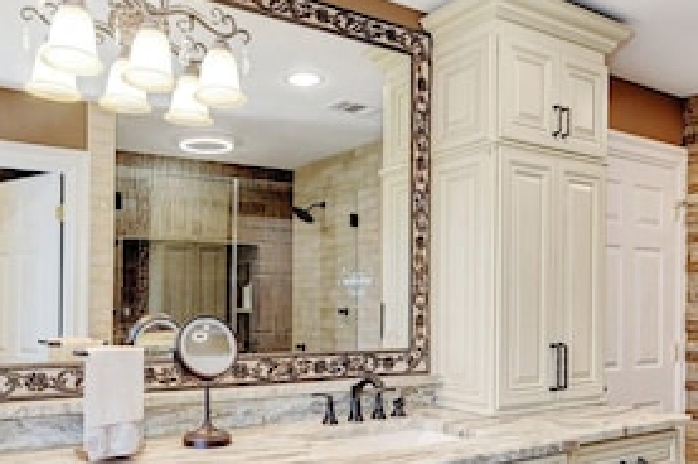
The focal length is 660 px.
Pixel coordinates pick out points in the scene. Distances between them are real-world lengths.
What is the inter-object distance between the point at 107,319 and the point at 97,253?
197 millimetres

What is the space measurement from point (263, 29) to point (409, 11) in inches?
26.8

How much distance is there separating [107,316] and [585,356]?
6.10ft

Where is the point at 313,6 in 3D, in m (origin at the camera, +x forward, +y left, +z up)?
(2.44, 0.13, 0.79)

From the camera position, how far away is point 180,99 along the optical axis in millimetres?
2079

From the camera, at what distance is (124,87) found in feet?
6.44

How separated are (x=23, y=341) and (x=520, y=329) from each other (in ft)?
5.54

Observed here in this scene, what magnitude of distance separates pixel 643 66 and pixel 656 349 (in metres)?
1.45

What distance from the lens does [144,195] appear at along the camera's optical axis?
2004 mm

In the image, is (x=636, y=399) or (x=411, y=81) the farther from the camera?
(x=636, y=399)

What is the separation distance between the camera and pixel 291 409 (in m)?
2.21

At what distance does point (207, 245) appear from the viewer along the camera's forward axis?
6.88ft

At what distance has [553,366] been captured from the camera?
2.53 m

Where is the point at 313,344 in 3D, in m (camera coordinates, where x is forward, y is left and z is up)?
(2.30, 0.13, -0.41)

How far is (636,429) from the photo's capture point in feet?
7.15

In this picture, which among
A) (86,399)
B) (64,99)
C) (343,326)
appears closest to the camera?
(86,399)

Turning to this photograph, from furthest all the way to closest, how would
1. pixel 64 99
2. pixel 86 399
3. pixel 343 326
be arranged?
pixel 343 326 → pixel 64 99 → pixel 86 399

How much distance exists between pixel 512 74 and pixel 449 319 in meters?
0.93

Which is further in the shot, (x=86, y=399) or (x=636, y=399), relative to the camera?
(x=636, y=399)

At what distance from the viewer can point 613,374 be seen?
3304 mm

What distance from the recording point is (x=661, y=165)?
3.70m

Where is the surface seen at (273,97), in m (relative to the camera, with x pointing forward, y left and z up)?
(2.33, 0.27, 0.45)

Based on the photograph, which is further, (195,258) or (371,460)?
(195,258)
